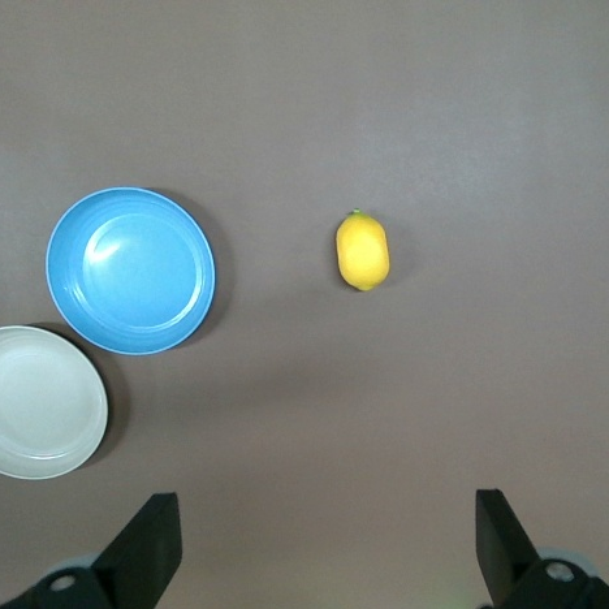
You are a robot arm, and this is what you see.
the lemon distance along gripper axis:
0.407 m
TCP lateral offset to the lemon:
0.013 m to the right
TCP vertical move in camera frame for the lemon:
Up
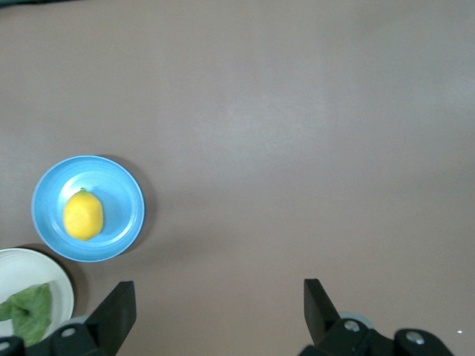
the lemon distance along gripper axis:
0.325 m
TCP lateral offset to the lemon:
0.253 m to the left
